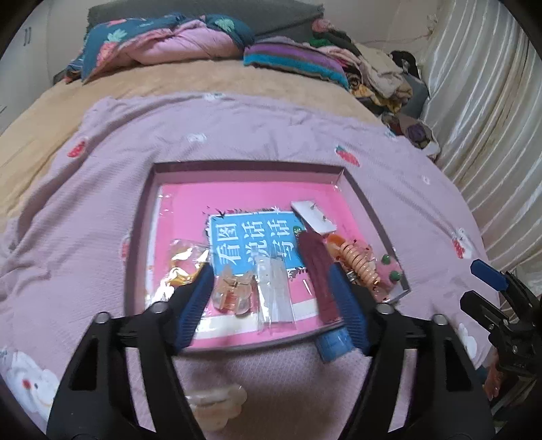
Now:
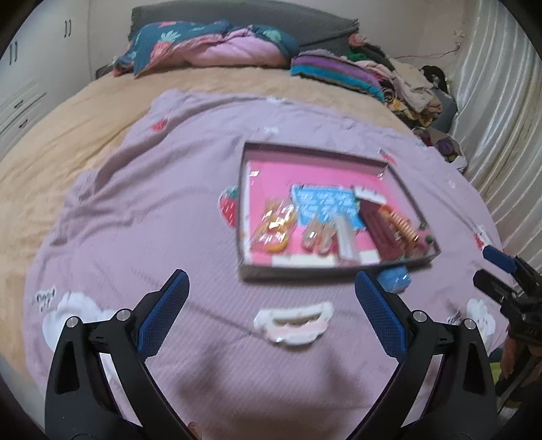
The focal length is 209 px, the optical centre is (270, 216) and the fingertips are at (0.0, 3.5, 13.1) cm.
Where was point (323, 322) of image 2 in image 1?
[234, 407]
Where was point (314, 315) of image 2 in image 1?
[220, 401]
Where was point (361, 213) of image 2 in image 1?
[300, 249]
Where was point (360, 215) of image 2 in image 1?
[299, 251]
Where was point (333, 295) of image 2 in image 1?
[250, 374]
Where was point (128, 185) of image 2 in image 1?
[43, 233]
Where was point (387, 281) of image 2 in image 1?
[329, 346]
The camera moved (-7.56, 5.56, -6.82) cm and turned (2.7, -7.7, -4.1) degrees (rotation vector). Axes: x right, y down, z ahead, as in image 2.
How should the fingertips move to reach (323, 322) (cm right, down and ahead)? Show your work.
In image 1: (234, 407)
Lens distortion: too large to triangulate
Depth ≈ 18.0 cm
Right of the camera ≈ 5.2 cm
Down from the camera ≈ 10.3 cm
From the fingertips = (right, down, depth) - fingertips = (5.2, 10.3, 18.0) - (0.0, 3.5, 13.1) = (5.2, 6.8, 4.9) cm
Is that point where the fingertips would close? no
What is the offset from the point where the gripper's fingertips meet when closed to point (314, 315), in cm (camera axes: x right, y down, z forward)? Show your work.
In image 1: (220, 401)
Lens distortion: too large to triangulate
Depth ≈ 18.2 cm
Right of the camera ≈ 4.2 cm
Down from the camera ≈ 9.6 cm
From the fingertips = (right, down, depth) - fingertips = (4.2, 9.6, 18.2) - (0.0, 3.5, 13.1) = (4.2, 6.1, 5.1) cm
Is that point where the fingertips would close? no
